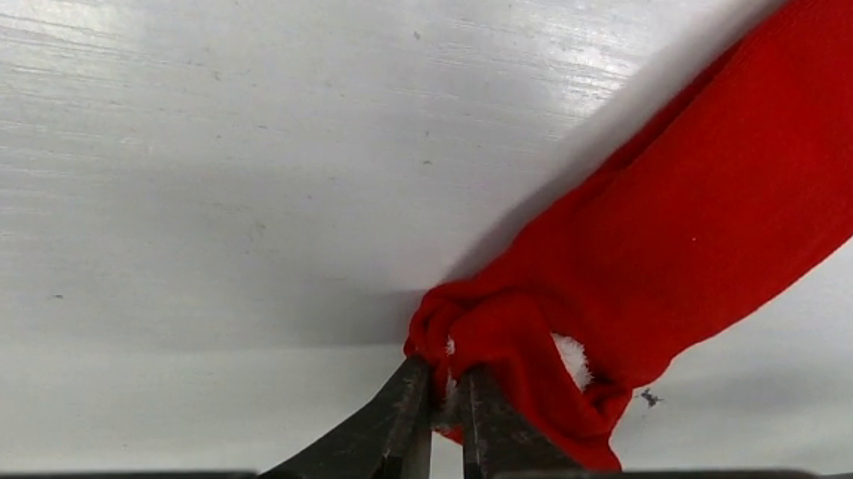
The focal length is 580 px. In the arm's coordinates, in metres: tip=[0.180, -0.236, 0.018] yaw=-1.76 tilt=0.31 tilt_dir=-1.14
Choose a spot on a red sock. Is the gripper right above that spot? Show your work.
Red sock: pixel (807, 132)
Where the gripper would land: (438, 338)
Error right in the image ≈ 0.084 m
Error up in the image ≈ 0.054 m
Image right, in the arm's axes = (cos(yaw), sin(yaw)) = (cos(-1.76), sin(-1.76)) = (-0.188, -0.982)
Image up, in the arm's axes = (-sin(yaw), cos(yaw)) = (0.982, -0.188)
Move = error right × image right + error up × image up = 0.084 × (-0.188, -0.982) + 0.054 × (0.982, -0.188) = (0.037, -0.093) m
New position = tip + move = (0.180, -0.236) + (0.037, -0.093) = (0.217, -0.329) m
Distance to move = √(0.037² + (-0.093)²) = 0.100 m
Lined up (within 0.02 m)? 0.100 ≥ 0.02, so no
